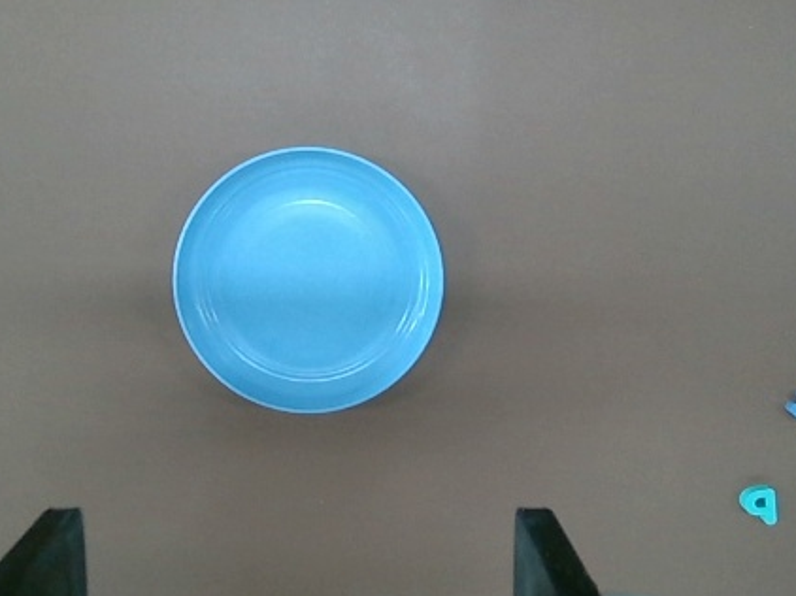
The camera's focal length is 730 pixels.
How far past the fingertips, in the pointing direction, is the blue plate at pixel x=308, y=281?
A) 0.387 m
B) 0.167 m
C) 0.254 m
A

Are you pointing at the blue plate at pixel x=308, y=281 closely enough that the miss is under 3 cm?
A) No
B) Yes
B

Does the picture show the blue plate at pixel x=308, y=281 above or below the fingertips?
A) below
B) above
B

